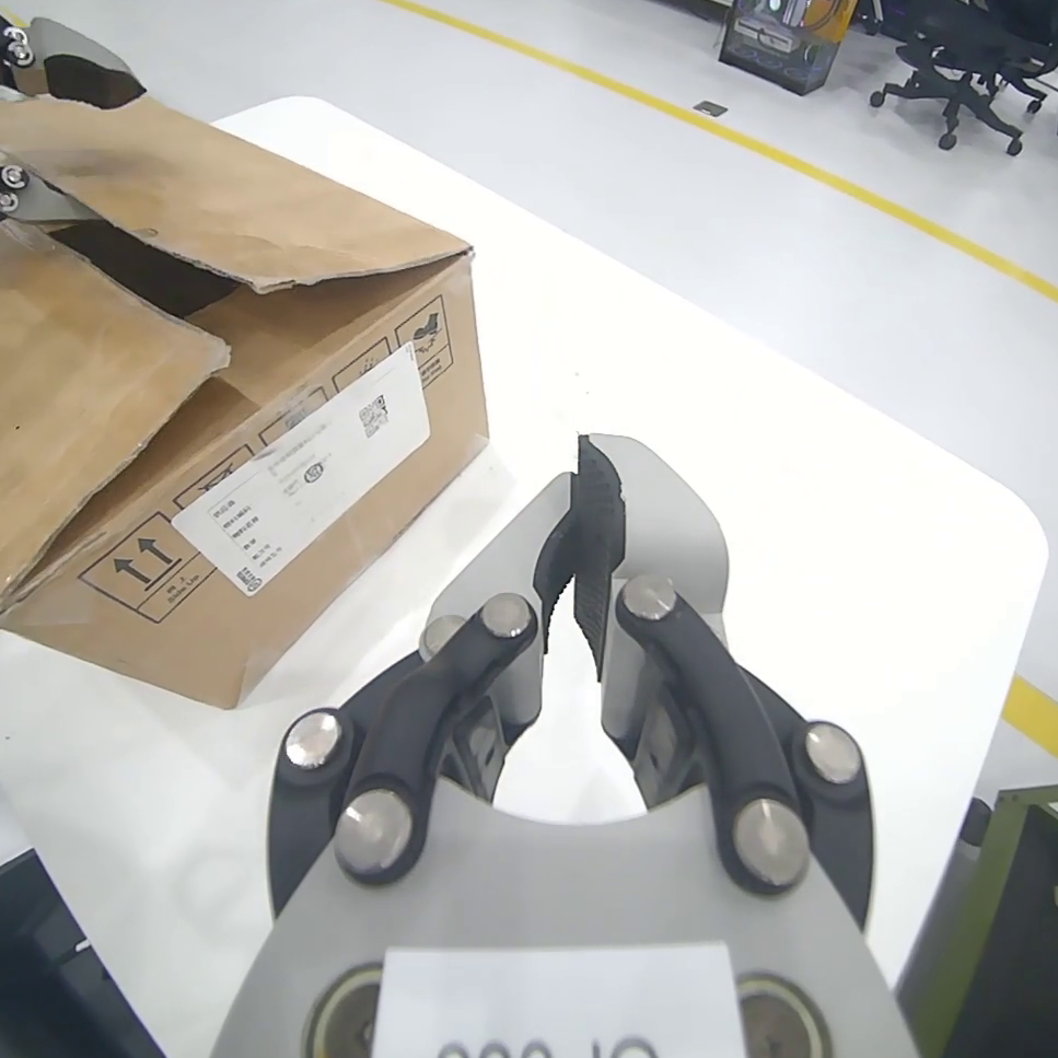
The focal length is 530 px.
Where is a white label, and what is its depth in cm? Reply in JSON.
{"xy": [276, 502], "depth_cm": 23.9}
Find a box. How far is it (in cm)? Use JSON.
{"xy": [109, 406], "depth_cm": 19.0}
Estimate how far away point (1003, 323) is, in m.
1.510
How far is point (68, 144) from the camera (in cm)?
24.5
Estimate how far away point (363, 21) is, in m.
2.353
